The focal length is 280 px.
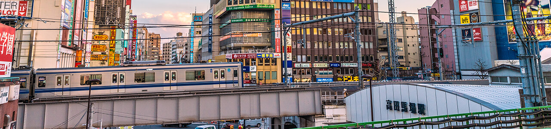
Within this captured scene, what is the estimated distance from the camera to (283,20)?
204 ft

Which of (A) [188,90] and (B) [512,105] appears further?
(A) [188,90]

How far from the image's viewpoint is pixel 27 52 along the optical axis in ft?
113

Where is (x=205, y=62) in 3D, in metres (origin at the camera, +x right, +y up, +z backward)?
(-17.10, 0.58, -66.81)

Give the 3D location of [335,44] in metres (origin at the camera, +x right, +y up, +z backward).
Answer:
(14.39, 4.86, -65.44)

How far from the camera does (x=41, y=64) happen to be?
36125 mm

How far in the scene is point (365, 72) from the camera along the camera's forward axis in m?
65.8

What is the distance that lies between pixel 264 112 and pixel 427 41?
248ft

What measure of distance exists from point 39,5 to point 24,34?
409 centimetres

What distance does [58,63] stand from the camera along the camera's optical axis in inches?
1491

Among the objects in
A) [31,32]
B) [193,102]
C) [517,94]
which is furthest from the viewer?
[31,32]

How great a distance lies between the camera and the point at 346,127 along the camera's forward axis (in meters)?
7.91

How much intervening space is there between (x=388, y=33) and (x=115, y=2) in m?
73.2

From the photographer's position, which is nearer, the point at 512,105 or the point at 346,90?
the point at 512,105

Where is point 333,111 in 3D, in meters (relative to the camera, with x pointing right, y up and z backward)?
(4.26, -3.44, -20.23)

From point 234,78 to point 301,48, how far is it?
40.9 metres

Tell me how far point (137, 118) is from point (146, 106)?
84 cm

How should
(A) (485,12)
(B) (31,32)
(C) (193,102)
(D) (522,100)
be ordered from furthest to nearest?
(A) (485,12)
(B) (31,32)
(C) (193,102)
(D) (522,100)

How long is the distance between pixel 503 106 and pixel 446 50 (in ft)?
235

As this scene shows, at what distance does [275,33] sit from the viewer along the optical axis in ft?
196

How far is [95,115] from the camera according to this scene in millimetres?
16734

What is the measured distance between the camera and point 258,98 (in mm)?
18797

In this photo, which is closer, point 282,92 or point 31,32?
point 282,92
